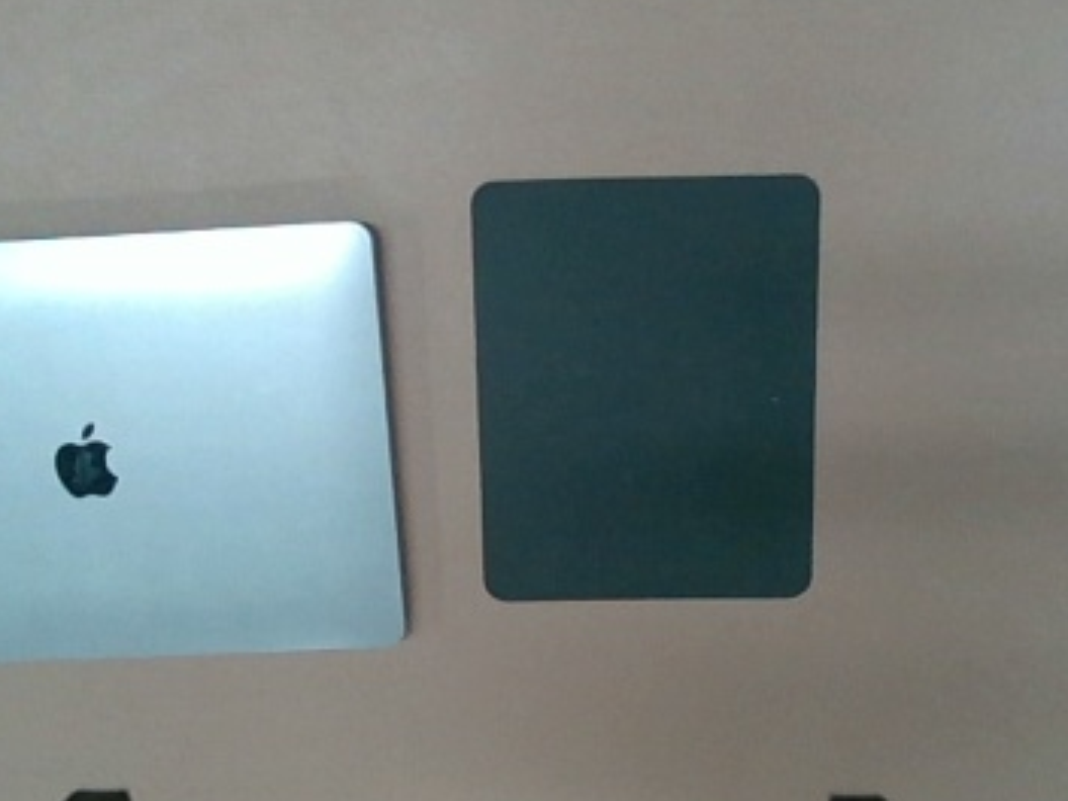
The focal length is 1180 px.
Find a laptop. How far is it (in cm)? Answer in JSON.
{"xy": [80, 444], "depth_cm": 57.7}
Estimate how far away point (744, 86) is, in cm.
54.5
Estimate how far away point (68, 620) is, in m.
0.597
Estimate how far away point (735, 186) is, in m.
0.554
